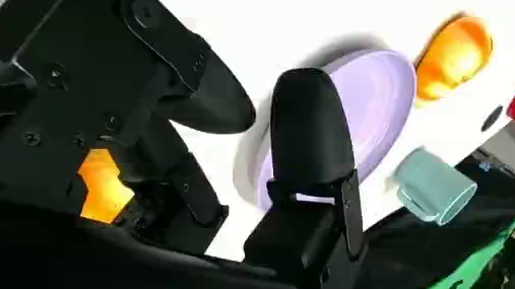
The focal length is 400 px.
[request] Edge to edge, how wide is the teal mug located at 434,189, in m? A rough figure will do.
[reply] 0.12 m
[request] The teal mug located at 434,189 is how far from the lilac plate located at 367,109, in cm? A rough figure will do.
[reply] 20 cm
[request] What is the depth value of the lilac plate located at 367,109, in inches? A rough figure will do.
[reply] 16 in
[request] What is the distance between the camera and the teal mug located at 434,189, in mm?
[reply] 547 mm
